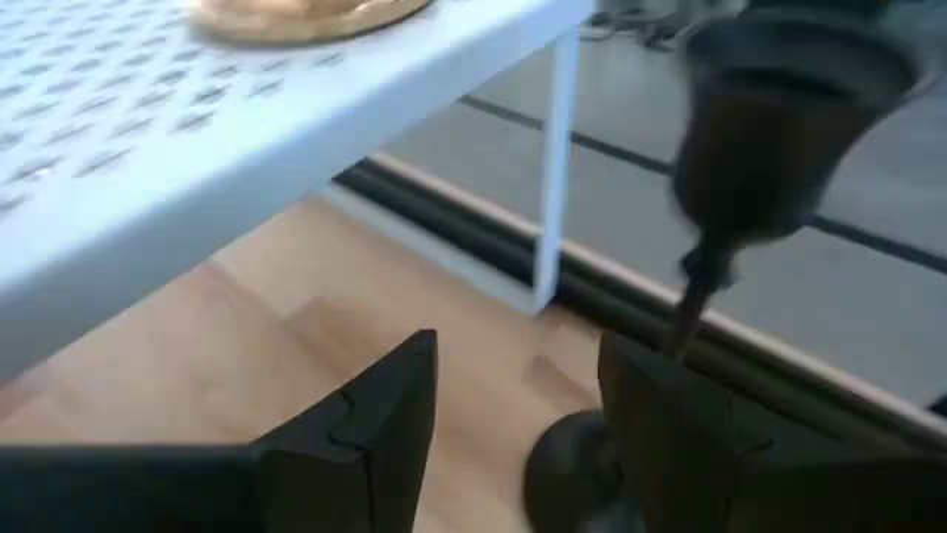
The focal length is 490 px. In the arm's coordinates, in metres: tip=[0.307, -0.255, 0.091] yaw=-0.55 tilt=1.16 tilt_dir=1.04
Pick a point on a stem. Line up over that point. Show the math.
Stem: at (693, 302)
Going straight down, the gripper lands at: (515, 516)
Error right in the picture ≈ 0.036 m
Error up in the picture ≈ 0.002 m
Picture right, in the arm's axes = (cos(yaw), sin(yaw)) = (cos(-0.55), sin(-0.55)) = (0.853, -0.523)
Picture up, in the arm's axes = (-sin(yaw), cos(yaw)) = (0.523, 0.853)
Move = error right · picture right + error up · picture up = 0.036 · (0.853, -0.523) + 0.002 · (0.523, 0.853) = (0.032, -0.017) m
Target = tip + move = (0.307, -0.255) + (0.032, -0.017) = (0.339, -0.272) m
Distance to move = √(0.032² + (-0.017)²) = 0.036 m
Lined up before moving (within 0.02 m)? 0.036 ≥ 0.02, so no
